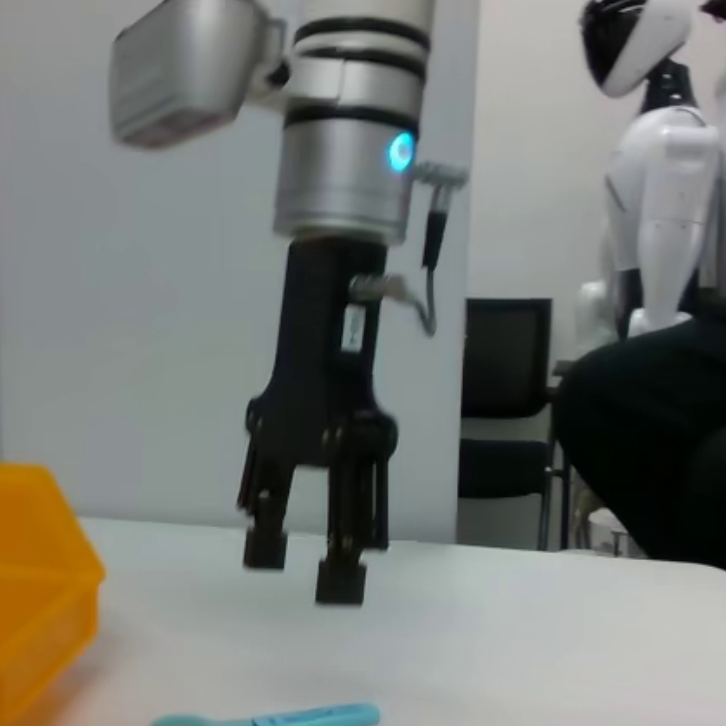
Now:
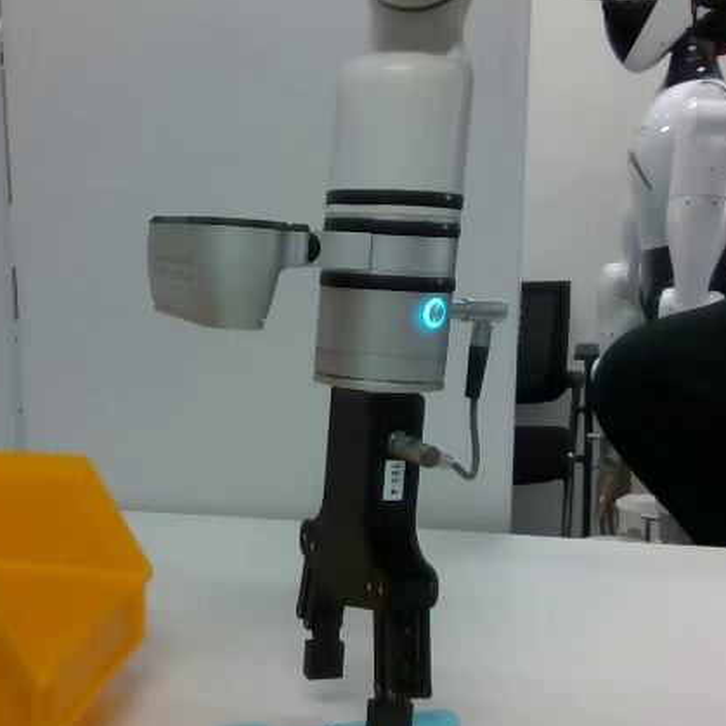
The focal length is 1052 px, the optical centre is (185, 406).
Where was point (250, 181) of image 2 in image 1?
[215, 208]
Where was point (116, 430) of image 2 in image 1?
[88, 441]
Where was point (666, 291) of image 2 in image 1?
[636, 312]
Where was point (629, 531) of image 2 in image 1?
[602, 544]
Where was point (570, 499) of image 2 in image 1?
[548, 513]
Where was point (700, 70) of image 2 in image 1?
[675, 97]
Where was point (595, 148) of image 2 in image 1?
[576, 169]
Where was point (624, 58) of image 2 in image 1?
[602, 82]
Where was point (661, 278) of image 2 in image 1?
[633, 298]
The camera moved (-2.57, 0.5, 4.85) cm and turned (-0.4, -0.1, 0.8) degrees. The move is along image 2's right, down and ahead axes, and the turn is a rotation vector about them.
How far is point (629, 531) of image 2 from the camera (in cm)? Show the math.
Match in image 1: (602, 544)
Lens distortion: small
Without the rotation = (602, 544) rotated by (0.4, 0.1, -0.8) degrees = (606, 531)
Shift in x = 606 - 629 = -23 px
Pixels from centre = 606 - 185 = 421 px
Depth = (focal length * move right - pixels from centre * move ahead) / shift = (1052 * (-2.57) - 421 * 4.85) / (-23) = (-2703.64 - 2041.85) / (-23) = -4745.49 / (-23) = 206.3 cm
